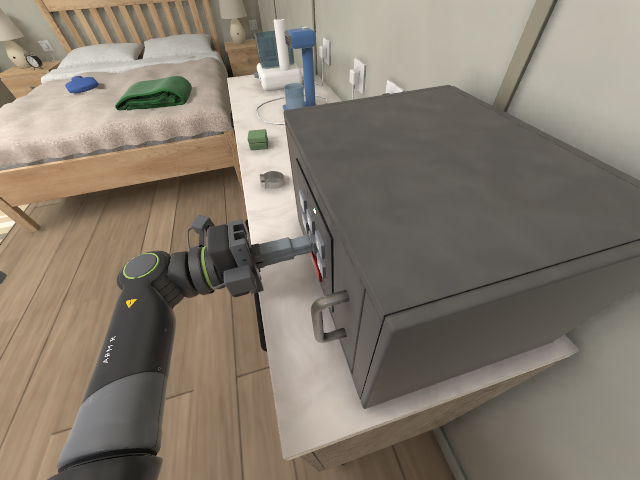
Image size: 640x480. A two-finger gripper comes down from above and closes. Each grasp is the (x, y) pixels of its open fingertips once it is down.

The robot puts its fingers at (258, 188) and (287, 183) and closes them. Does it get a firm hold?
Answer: Yes

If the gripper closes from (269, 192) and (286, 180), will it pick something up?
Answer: No

